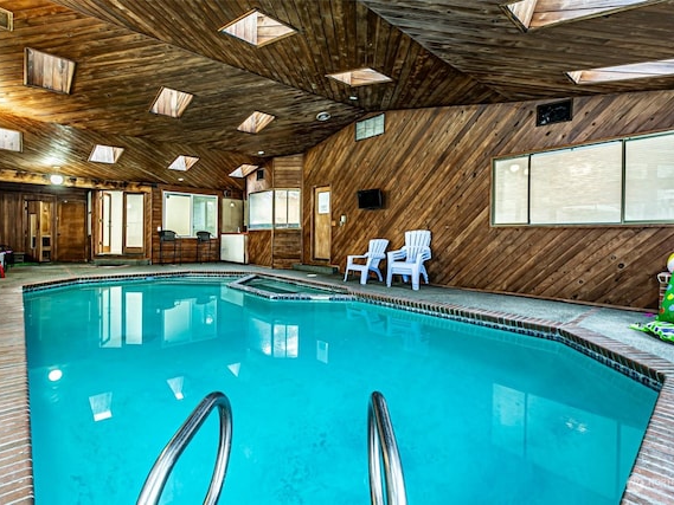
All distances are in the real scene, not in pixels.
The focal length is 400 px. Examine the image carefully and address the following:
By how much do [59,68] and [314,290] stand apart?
529 cm

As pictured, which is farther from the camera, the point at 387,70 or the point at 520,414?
the point at 387,70

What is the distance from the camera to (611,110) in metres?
5.14

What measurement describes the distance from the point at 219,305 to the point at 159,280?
3.35 meters

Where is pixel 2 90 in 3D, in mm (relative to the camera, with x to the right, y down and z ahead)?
(-5192, -2522, 6194)

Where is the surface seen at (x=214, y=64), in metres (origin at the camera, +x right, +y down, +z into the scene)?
(-1.73, -2.67, 5.66)

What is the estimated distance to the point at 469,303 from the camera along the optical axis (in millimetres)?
5317

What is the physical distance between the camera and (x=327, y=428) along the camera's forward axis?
2328 mm

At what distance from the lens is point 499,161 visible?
20.7 feet

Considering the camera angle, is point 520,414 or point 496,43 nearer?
point 520,414

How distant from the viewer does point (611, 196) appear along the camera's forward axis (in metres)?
5.21

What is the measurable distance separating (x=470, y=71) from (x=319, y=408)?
4.70 meters

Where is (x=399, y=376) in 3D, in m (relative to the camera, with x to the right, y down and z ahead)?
(0.49, 0.98, 3.15)

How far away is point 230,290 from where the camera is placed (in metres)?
7.49

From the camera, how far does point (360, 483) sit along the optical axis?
187 centimetres

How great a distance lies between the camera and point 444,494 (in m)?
1.79

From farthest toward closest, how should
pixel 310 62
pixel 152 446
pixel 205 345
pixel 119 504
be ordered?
1. pixel 310 62
2. pixel 205 345
3. pixel 152 446
4. pixel 119 504

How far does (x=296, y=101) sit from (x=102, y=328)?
4.96 meters

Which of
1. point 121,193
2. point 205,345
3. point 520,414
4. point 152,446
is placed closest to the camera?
point 152,446

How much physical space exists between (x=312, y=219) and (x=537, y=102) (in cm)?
560

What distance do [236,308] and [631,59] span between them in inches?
220

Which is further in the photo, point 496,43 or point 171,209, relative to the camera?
point 171,209

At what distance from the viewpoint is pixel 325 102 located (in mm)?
7456
